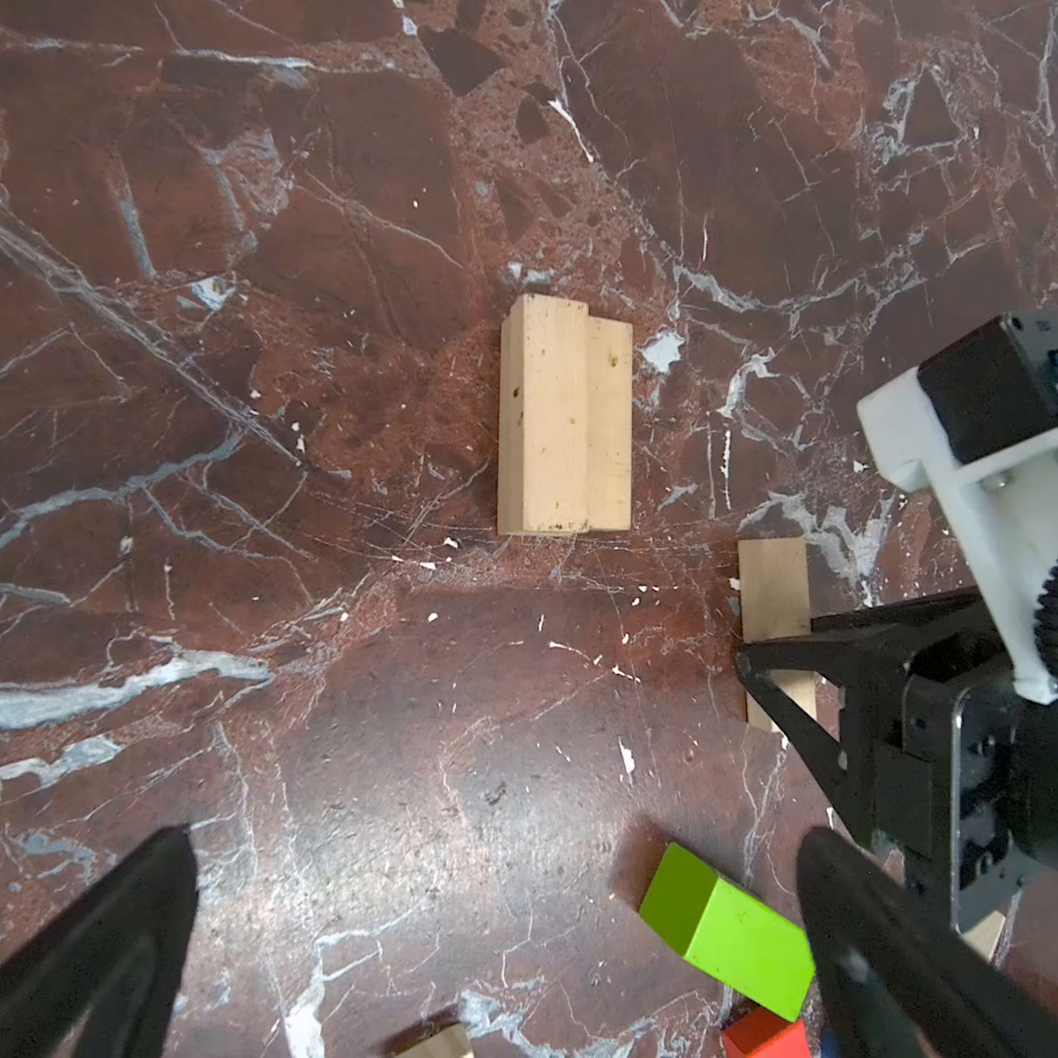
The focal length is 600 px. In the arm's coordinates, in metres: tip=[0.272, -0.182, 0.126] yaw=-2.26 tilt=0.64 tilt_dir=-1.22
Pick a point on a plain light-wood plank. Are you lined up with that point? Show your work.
Plain light-wood plank: at (607, 332)
Spot straight below the gripper: (372, 714)
Error right in the picture ≈ 0.084 m
Error up in the picture ≈ 0.130 m
Picture right, in the arm's axes = (cos(yaw), sin(yaw)) = (cos(-2.26), sin(-2.26)) = (-0.636, -0.772)
Picture up, in the arm's axes = (-sin(yaw), cos(yaw)) = (0.772, -0.636)
Move = error right × picture right + error up × picture up = 0.084 × (-0.636, -0.772) + 0.130 × (0.772, -0.636) = (0.047, -0.148) m
Goal = tip + move = (0.272, -0.182) + (0.047, -0.148) = (0.319, -0.330) m
Length of the move = √(0.047² + (-0.148)²) = 0.155 m
Lined up (within 0.02 m)? 0.155 ≥ 0.02, so no
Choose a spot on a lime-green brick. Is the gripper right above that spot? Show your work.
Lime-green brick: at (702, 912)
Spot straight below the gripper: (372, 714)
Error right in the picture ≈ 0.114 m
Error up in the picture ≈ -0.069 m
Picture right, in the arm's axes = (cos(yaw), sin(yaw)) = (cos(-2.26), sin(-2.26)) = (-0.636, -0.772)
Picture up, in the arm's axes = (-sin(yaw), cos(yaw)) = (0.772, -0.636)
Move = error right × picture right + error up × picture up = 0.114 × (-0.636, -0.772) + (-0.069) × (0.772, -0.636) = (-0.126, -0.044) m
Goal = tip + move = (0.272, -0.182) + (-0.126, -0.044) = (0.146, -0.226) m
Length of the move = √((-0.126)² + (-0.044)²) = 0.133 m
Lined up (within 0.02 m)? 0.133 ≥ 0.02, so no
